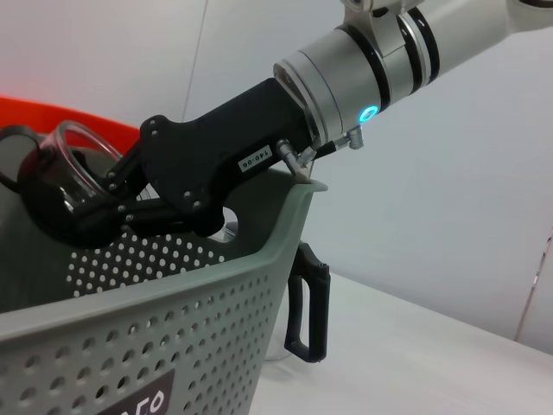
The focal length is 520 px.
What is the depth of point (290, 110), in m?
0.303
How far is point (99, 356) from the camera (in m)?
0.175
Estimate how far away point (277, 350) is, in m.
0.543
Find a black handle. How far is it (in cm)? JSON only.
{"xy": [308, 268], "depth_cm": 48.6}
